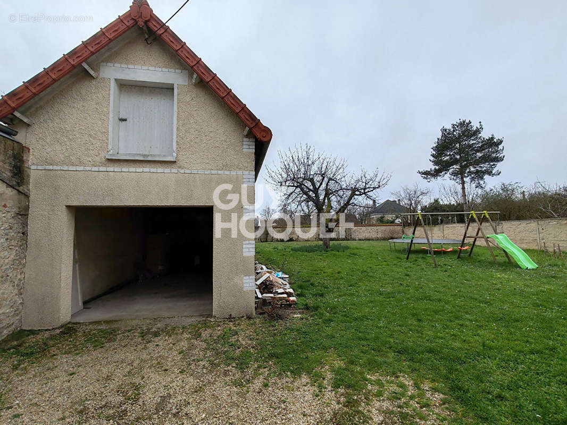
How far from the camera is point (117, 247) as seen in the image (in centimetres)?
744

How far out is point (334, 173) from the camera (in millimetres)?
16953

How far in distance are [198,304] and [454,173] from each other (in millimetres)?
30365

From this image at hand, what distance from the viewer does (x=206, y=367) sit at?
3361mm

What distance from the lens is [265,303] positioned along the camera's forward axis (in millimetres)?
5758

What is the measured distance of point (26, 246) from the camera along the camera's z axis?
4391 millimetres

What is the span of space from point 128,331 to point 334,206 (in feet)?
49.4

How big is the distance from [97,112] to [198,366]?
16.7ft

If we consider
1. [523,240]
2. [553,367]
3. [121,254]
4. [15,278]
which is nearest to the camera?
[553,367]

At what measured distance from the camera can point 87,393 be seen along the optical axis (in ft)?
9.27

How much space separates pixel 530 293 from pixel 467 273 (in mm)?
2509

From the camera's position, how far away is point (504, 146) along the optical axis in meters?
25.1

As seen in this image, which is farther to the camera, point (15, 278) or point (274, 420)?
point (15, 278)

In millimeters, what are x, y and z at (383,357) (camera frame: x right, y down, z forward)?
(1493, 2171, 3551)

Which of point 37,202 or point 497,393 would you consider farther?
point 37,202

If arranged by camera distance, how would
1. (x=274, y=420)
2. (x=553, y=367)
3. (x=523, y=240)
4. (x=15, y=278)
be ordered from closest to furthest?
(x=274, y=420) → (x=553, y=367) → (x=15, y=278) → (x=523, y=240)

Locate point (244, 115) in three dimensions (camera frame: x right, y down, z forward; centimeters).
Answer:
(-82, -203, 497)

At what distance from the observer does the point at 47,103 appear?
461cm

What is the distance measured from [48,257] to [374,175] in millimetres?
16361

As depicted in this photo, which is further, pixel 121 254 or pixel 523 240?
pixel 523 240

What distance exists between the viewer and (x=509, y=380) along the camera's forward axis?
9.61 feet

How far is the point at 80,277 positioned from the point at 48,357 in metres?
2.57

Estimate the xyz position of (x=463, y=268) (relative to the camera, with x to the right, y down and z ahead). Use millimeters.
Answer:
(7340, 2295, 9695)
